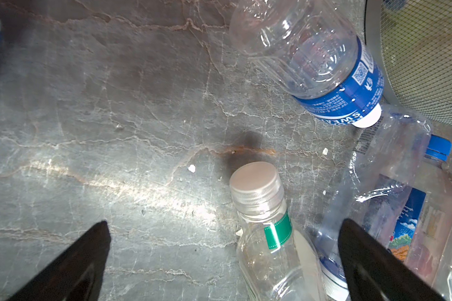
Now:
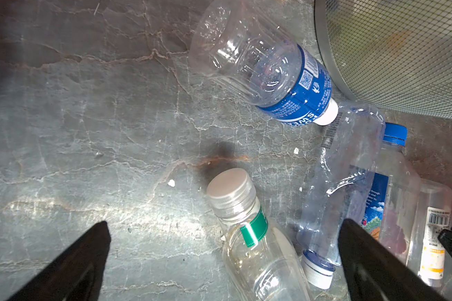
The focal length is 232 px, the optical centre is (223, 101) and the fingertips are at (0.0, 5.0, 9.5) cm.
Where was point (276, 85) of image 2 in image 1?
[327, 75]
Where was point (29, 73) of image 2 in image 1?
[52, 27]
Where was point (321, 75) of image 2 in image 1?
[375, 71]
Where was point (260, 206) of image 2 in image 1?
[286, 208]
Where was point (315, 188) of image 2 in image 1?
[340, 194]
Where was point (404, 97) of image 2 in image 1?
out of view
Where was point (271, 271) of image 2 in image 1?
[291, 279]
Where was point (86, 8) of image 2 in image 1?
out of view
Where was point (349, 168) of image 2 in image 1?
[379, 178]
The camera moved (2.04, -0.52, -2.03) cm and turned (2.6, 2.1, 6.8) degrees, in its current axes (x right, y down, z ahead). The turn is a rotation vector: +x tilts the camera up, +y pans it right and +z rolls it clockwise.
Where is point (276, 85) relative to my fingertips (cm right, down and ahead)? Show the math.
In image 1: (327, 75)
Lens distortion: small
Without the rotation = (327, 75) rotated by (-2.6, -2.1, -6.8) degrees = (313, 75)
Parallax in x = 313 − 276 = 37 px
Pixels from centre = 313 − 223 = 90 px
Depth = (focal length × move right − pixels from centre × move ahead) ÷ parallax = (232 × 2.04 − 90 × (-2.03)) ÷ 37 = (473.28 − (-182.7)) ÷ 37 = 655.98 ÷ 37 = 17.7 cm
Right of the camera = (x − centre x) × depth ÷ focal length = (276 − 223) × 17.7 ÷ 232 = 4.0 cm
Down from the camera = (y − centre y) × depth ÷ focal length = (85 − 101) × 17.7 ÷ 232 = -1.2 cm
From the fingertips = (right, down, depth) − fingertips = (4.0, -1.2, 17.7) − (0.0, 5.0, 9.5) = (4.0, -6.2, 8.2) cm
If I closed now, would that point be between the fingertips? no
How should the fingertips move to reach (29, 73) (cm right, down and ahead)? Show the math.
In image 1: (52, 27)
Lens distortion: small, but non-square pixels can throw off triangulation
Estimated depth ≈ 16.4 cm
Right of the camera ≈ -13.8 cm
Down from the camera ≈ -1.8 cm
From the fingertips = (right, down, depth) − fingertips = (-13.8, -1.8, 16.4) − (0.0, 5.0, 9.5) = (-13.8, -6.8, 6.9) cm
If I closed now, would that point be between the fingertips? no
